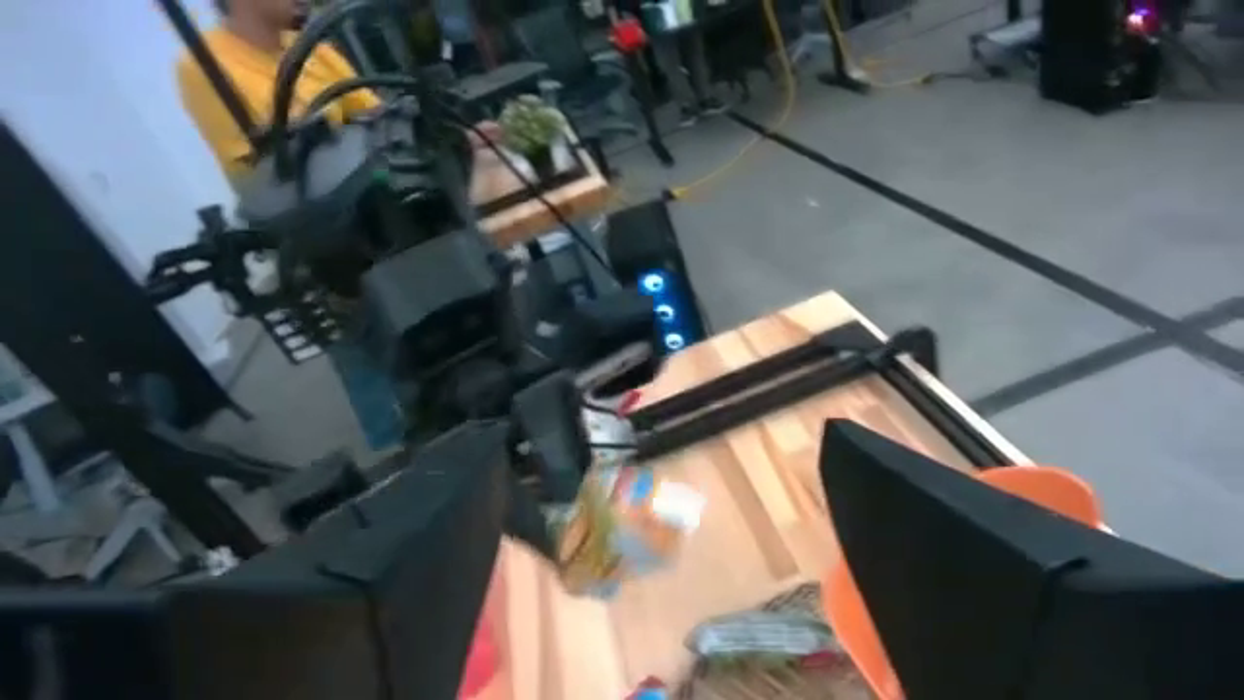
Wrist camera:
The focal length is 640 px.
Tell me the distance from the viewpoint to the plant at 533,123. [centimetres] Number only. 172.3
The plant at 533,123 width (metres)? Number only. 0.176
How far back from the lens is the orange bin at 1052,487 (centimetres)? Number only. 39.5
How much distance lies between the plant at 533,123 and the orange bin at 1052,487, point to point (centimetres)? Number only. 158.4
